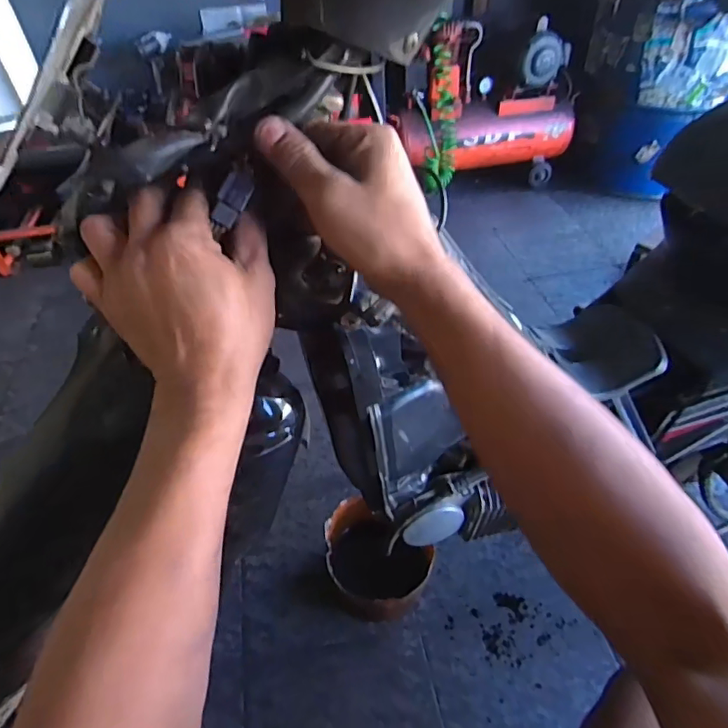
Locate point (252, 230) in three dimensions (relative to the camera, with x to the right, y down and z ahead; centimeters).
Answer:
(-6.9, -8.2, 31.2)

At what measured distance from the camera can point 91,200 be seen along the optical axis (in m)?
0.290

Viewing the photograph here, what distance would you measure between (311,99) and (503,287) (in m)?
1.292

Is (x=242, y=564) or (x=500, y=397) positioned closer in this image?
(x=500, y=397)

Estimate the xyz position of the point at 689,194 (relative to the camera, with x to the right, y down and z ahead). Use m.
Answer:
(0.296, -0.155, 0.462)

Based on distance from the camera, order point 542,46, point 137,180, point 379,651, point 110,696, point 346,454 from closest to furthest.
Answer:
point 110,696
point 137,180
point 346,454
point 379,651
point 542,46

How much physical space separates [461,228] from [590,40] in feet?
2.525

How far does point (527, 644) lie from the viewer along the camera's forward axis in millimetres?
825

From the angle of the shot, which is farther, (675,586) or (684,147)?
(684,147)

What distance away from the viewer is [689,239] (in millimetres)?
484

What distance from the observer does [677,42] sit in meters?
1.503

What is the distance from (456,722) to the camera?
29.90 inches

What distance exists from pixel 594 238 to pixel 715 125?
1234 mm

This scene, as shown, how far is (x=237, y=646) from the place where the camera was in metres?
0.851

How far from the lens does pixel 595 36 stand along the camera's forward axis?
1705mm

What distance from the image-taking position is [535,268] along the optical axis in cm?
157.3

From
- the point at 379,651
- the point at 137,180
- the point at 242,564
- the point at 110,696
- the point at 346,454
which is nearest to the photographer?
the point at 110,696

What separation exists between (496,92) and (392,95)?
363 millimetres

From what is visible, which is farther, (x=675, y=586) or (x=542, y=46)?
(x=542, y=46)

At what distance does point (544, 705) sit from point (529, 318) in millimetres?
825

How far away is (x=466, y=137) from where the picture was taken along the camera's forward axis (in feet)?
5.740

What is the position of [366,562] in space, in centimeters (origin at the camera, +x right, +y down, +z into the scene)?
(0.4, 34.7, 88.9)

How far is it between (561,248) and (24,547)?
1.618 metres
